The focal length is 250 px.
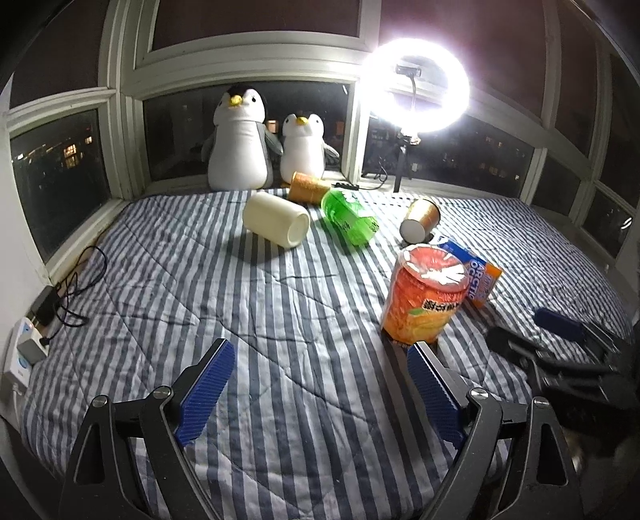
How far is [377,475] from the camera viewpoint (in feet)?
0.520

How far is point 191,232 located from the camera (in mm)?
434

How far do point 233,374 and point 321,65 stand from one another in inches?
28.05

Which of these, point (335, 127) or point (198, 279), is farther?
point (335, 127)

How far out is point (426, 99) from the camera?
0.568 m

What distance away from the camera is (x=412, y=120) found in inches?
21.21

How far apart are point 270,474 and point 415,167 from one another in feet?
2.982

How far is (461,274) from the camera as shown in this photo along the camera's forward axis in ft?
0.763

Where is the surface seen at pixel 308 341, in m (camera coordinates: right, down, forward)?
(-0.014, 0.078, 0.273)

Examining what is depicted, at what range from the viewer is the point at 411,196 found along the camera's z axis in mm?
641

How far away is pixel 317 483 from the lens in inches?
6.04

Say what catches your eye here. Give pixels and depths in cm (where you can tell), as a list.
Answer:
- power strip (19,373)
- ring light (414,84)
- brown paper cup (420,222): 42.3 cm
- green bottle (348,216): 41.7 cm
- cream cup (276,219): 38.1 cm
- orange instant-noodle cup (426,294): 21.7 cm

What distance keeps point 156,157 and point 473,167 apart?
117.5 cm

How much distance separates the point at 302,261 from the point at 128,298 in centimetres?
28.4

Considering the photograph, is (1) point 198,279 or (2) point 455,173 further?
(2) point 455,173

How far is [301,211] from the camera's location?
384mm

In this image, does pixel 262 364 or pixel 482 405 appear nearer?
pixel 482 405

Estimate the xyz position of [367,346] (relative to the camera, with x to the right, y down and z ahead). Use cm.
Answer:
(5.3, 8.5, 27.2)
